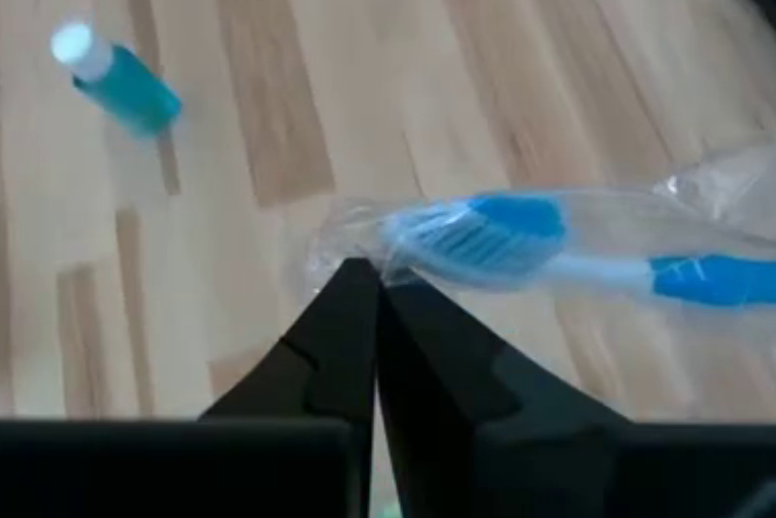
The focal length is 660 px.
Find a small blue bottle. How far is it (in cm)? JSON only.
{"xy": [114, 80], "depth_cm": 35.2}
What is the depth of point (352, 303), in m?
0.09
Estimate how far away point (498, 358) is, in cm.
7.1
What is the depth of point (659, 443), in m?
0.04
